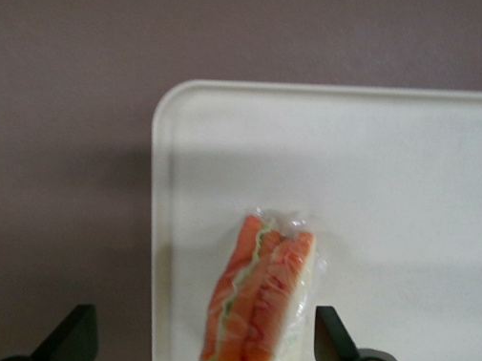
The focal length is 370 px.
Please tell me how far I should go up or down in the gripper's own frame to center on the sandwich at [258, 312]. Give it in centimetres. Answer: Down: 2.3 cm
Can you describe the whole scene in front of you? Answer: A pale, off-white tray with a rounded corner rests on a brownish-grey surface and runs out of view on the right. On it lies a clear-wrapped item, orange-red and white, that looks like a sandwich. The dark tips of my gripper show at the bottom of the picture, on either side of the item.
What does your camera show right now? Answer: A plastic-wrapped item that looks like a sandwich with orange-red filling lies on a pale tray, with dark gripper fingers at the bottom of the view.
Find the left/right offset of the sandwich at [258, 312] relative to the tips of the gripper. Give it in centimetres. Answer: Right: 2.5 cm
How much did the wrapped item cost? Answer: I can't tell from the photo.
